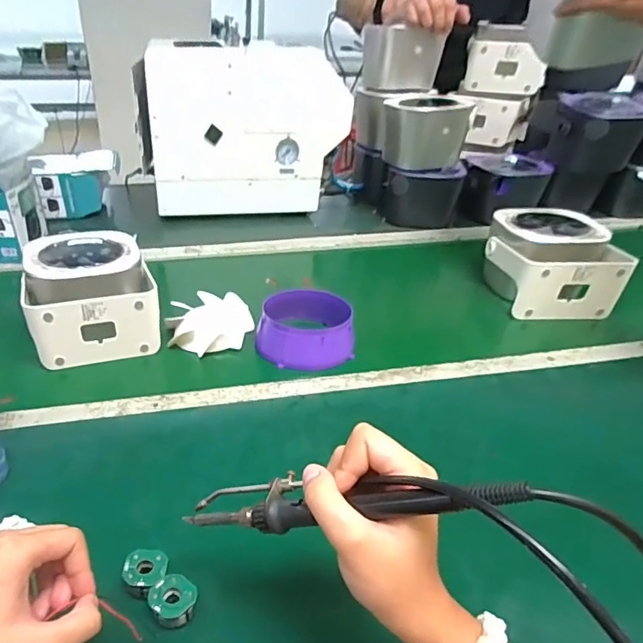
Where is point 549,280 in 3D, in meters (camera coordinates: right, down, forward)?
(0.306, -0.042, 0.781)

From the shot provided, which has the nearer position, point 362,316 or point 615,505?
point 615,505

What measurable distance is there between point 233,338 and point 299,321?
0.293 ft

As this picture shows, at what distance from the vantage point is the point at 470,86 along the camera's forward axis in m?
1.28

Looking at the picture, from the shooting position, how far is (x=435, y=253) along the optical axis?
3.777 feet

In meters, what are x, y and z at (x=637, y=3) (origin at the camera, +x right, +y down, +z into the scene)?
(0.320, -0.316, 0.669)

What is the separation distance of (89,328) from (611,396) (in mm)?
627

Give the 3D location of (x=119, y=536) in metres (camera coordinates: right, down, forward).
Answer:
(-0.161, 0.171, 0.358)

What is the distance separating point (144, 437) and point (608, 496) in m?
0.44

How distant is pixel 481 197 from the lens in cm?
115.9

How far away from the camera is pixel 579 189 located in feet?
4.00

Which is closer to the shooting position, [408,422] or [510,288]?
[408,422]

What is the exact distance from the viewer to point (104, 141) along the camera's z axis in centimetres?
247.5

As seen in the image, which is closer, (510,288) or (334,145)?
(510,288)

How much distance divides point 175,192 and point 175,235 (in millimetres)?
77

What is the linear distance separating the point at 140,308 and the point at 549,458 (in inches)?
18.62

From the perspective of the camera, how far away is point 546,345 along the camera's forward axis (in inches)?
32.14

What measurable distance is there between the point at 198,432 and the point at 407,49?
92.2 cm

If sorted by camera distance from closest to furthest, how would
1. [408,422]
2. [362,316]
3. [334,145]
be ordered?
1. [408,422]
2. [334,145]
3. [362,316]

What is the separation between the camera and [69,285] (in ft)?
1.98

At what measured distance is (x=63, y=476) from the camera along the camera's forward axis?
0.40 m

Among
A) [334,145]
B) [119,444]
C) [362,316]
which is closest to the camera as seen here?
[119,444]

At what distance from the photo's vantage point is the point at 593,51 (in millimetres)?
781
